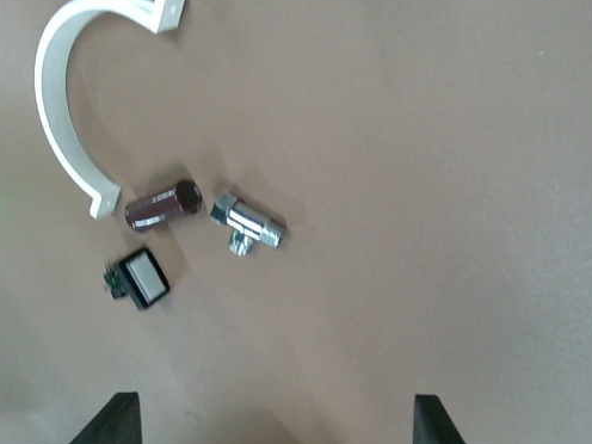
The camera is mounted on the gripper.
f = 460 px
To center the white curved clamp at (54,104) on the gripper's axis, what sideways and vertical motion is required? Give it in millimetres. 198 to the left / 159 up
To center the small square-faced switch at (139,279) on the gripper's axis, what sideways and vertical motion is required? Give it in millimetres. 139 to the left / 9 up
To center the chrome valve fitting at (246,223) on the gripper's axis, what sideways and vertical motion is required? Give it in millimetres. 35 to the left / 62 up
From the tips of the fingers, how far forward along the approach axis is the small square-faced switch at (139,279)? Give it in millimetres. 250
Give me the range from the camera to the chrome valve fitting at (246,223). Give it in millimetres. 353
